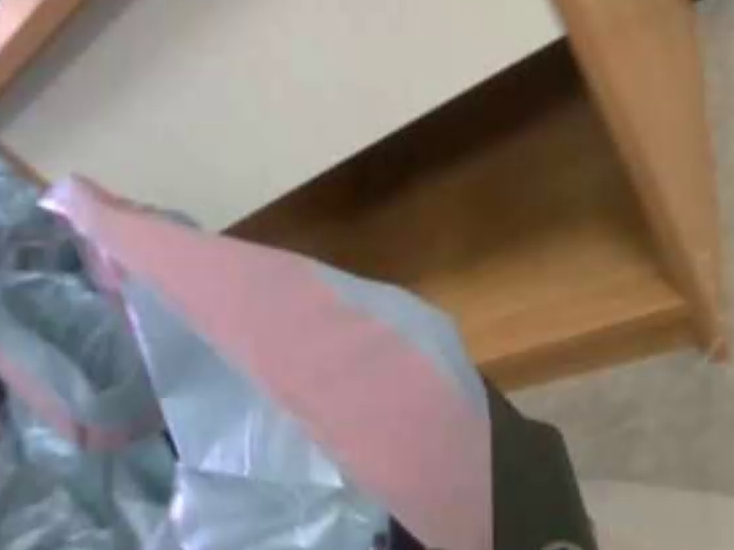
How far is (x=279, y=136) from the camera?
0.45m

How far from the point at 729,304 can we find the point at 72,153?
1.691 ft

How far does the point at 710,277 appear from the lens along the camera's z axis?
497mm

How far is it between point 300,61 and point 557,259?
0.27 m

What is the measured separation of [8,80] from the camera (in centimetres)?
43.0

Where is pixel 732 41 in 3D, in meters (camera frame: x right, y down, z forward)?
(0.359, -0.172, 0.623)

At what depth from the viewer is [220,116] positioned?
0.44m

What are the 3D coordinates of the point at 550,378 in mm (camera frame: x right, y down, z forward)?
(173, 73, 597)

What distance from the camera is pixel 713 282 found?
0.50 m

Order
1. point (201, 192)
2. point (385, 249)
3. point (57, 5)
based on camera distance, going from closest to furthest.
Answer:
point (57, 5)
point (201, 192)
point (385, 249)

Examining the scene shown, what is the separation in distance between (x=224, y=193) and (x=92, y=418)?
352mm

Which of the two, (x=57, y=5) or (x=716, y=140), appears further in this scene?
(x=716, y=140)

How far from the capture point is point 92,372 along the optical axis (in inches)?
29.66

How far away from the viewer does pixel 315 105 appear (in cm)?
42.6

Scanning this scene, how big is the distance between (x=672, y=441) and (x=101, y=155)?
0.46m

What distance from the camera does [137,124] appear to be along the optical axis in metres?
0.45

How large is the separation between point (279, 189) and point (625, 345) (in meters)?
0.31

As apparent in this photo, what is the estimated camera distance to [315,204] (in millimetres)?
764

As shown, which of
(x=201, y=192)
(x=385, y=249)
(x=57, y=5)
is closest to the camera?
(x=57, y=5)

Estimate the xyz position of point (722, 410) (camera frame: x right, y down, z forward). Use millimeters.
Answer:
(282, 80, 488)

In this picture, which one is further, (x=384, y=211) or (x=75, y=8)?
(x=384, y=211)

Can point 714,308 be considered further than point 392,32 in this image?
Yes

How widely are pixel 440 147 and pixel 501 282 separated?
0.17 metres
